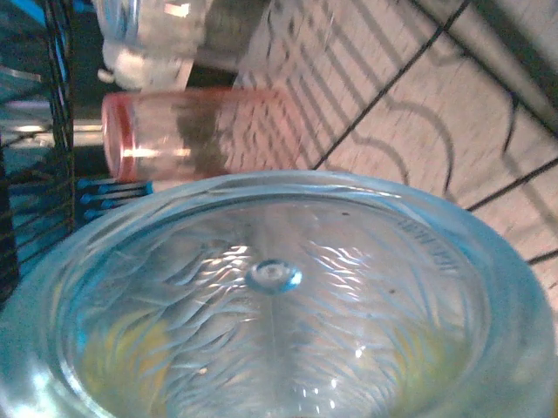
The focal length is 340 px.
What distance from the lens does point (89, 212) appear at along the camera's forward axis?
2.463ft

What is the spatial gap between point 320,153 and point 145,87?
369 mm

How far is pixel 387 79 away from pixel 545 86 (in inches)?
3.75

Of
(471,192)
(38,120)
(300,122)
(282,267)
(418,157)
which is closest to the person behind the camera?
(282,267)

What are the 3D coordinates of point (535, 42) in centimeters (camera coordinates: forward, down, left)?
(16.8, -8.5, -12.7)

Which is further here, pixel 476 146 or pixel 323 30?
pixel 323 30

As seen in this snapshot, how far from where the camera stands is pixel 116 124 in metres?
0.245

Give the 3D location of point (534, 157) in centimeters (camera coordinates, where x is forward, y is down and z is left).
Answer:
(17.6, -2.9, -13.3)

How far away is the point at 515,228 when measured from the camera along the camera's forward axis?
0.617 feet

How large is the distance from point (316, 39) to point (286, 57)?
1.67 inches

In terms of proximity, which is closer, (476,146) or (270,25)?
(476,146)

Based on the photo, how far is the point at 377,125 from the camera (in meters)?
0.252

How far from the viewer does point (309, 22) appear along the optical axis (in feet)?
0.947

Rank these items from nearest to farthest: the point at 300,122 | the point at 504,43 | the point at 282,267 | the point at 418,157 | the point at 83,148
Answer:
the point at 282,267 → the point at 504,43 → the point at 418,157 → the point at 300,122 → the point at 83,148

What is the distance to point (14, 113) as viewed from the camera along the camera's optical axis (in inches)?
26.54

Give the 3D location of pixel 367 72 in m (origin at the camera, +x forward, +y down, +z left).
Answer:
(0.251, -0.103, -0.064)

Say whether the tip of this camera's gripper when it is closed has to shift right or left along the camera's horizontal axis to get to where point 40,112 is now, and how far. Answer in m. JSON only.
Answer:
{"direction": "left", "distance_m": 0.496}

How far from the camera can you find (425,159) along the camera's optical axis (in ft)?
0.740

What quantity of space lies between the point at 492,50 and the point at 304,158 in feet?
0.564

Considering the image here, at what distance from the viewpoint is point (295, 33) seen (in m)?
0.306

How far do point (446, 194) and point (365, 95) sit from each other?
96 mm

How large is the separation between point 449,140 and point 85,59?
0.638 meters

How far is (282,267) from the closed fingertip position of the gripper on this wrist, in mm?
41

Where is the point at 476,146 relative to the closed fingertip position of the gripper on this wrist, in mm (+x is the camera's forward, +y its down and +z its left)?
(105, -73, -114)

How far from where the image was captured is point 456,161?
0.686ft

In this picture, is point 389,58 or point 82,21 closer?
point 389,58
